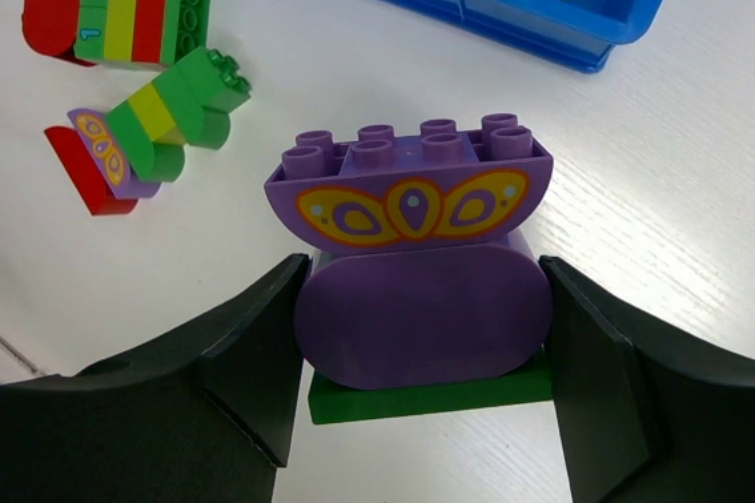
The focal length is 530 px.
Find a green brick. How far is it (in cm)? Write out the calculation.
Position in the image: (336, 403)
Edge pixels: (308, 399), (550, 376)
Apparent size = sqrt((550 - 308)**2 + (399 - 376)**2) = 243 px
True size ~ 6.0 cm
Depth = focal length * true size / apparent size = 530 * 6.0 / 243 = 13.1 cm
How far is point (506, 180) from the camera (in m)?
0.113
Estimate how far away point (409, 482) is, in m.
0.323
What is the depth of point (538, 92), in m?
0.314
